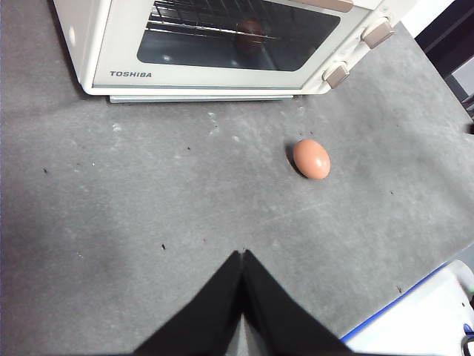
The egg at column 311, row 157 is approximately 6.0 cm in width.
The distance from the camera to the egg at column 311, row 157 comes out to 45.0 cm.
